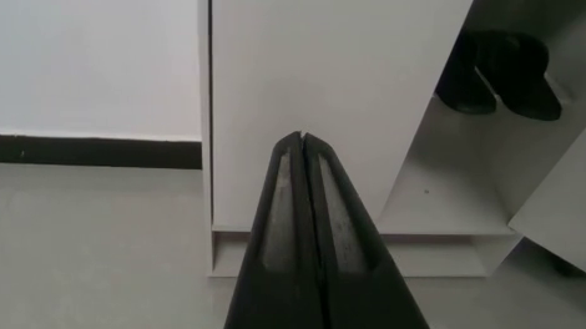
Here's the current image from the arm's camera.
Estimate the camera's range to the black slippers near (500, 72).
56.5 cm.
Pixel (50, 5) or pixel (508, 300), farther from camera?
Pixel (508, 300).
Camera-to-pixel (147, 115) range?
72.8 cm.
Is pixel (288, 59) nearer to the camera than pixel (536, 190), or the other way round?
Pixel (288, 59).
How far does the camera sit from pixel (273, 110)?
42.3 cm.
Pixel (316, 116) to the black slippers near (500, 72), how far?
29.6 cm.
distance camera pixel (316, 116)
43.6 cm.
